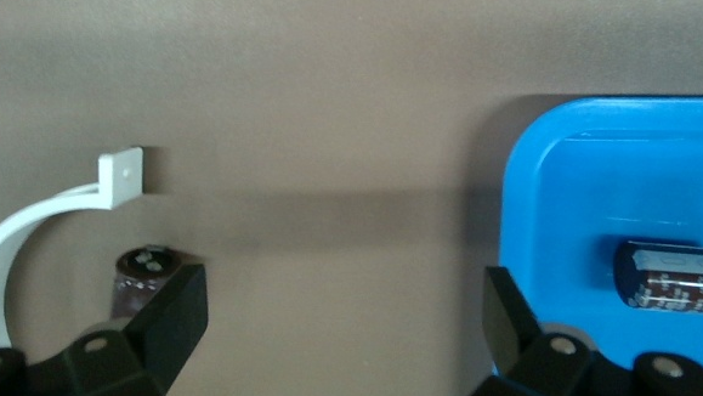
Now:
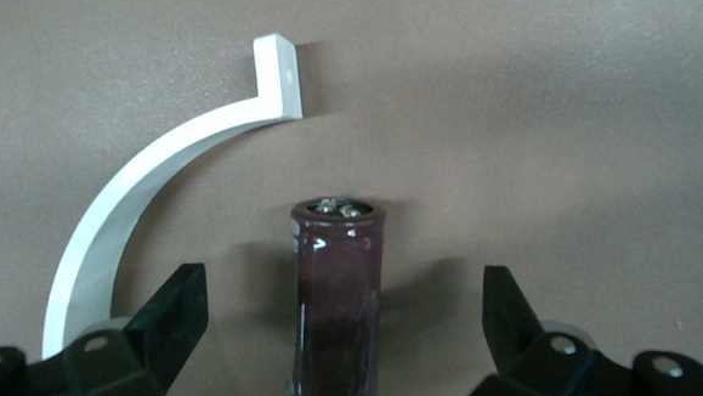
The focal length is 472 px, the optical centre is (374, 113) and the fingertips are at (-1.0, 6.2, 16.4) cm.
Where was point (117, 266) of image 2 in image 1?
[3, 293]
